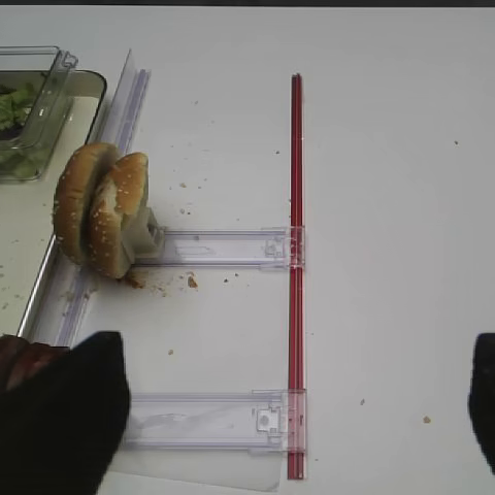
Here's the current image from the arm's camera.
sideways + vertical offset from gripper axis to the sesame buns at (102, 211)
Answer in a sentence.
It's 12.7cm left and 3.5cm down.
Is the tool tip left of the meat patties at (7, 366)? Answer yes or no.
no
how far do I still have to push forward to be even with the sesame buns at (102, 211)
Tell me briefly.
About 21.4cm.
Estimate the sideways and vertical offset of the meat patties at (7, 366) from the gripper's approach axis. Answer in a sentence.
Move 15.7cm left and 9.4cm down.
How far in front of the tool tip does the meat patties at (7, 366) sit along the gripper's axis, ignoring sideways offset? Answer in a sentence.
It's 13.0cm.
